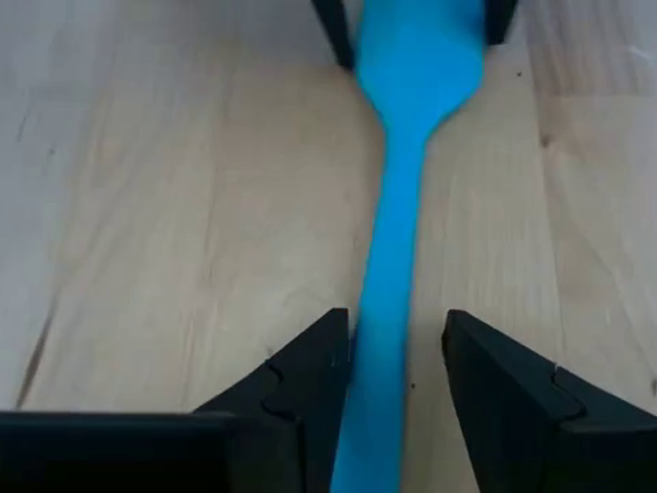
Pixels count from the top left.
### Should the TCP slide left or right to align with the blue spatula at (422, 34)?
Right

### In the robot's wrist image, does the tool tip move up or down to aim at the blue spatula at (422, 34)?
Up

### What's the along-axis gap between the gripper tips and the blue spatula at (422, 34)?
Approximately 5.4 cm

